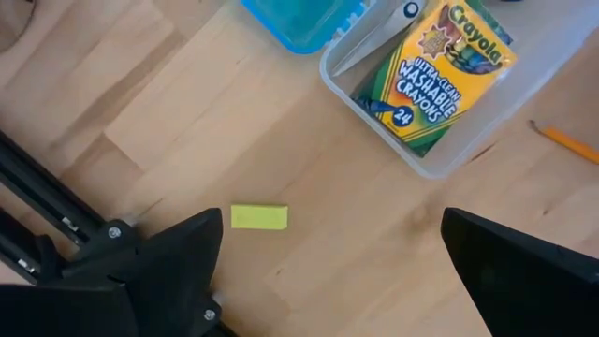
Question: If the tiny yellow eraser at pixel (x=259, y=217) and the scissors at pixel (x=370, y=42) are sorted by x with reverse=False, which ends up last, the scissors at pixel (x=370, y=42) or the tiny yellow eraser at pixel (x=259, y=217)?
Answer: The scissors

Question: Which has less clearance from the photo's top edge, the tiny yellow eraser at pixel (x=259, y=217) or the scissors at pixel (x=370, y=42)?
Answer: The scissors

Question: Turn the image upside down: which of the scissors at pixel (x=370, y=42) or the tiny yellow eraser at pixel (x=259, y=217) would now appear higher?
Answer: The tiny yellow eraser

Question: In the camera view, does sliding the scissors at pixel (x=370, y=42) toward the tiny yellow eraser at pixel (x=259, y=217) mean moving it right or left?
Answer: Left

